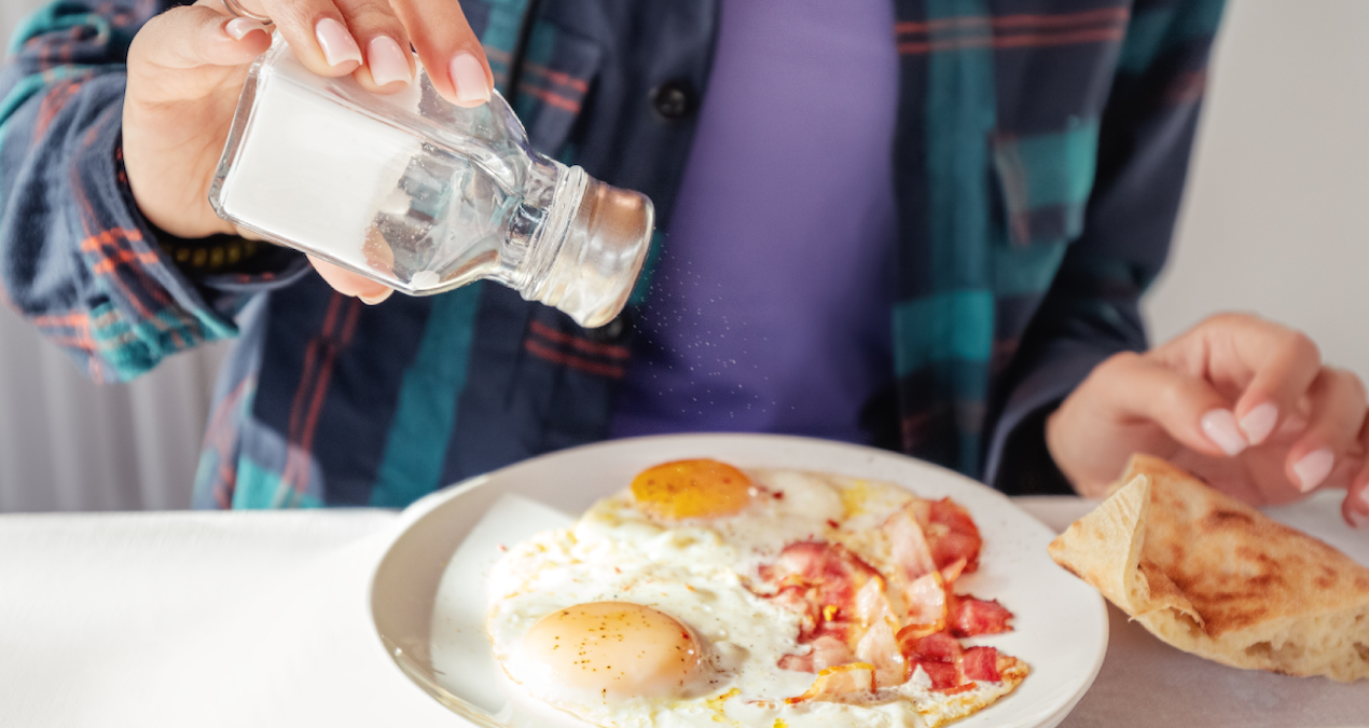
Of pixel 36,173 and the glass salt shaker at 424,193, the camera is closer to the glass salt shaker at 424,193.
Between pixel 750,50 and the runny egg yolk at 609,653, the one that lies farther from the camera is pixel 750,50.
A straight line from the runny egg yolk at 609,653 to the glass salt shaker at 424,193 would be 116 millimetres long.
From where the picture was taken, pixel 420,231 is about 291 millimetres away.
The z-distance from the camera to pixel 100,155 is 379 millimetres.
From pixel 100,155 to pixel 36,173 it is 41 millimetres.
